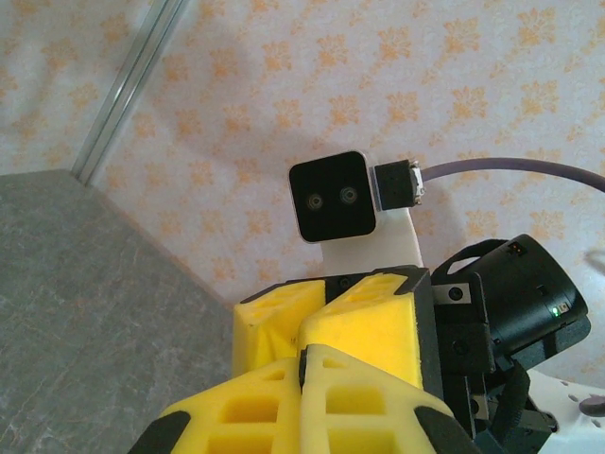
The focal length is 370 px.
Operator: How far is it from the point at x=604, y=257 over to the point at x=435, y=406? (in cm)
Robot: roughly 66.4 cm
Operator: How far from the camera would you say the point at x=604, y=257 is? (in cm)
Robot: roughly 55.9 cm
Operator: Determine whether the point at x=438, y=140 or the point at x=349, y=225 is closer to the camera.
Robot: the point at x=349, y=225
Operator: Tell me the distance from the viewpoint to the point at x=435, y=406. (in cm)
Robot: roughly 6.4 cm
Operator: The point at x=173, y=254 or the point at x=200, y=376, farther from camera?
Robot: the point at x=173, y=254
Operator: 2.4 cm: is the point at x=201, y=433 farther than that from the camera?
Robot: yes
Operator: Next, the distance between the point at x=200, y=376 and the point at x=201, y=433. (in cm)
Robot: roughly 53.2 cm
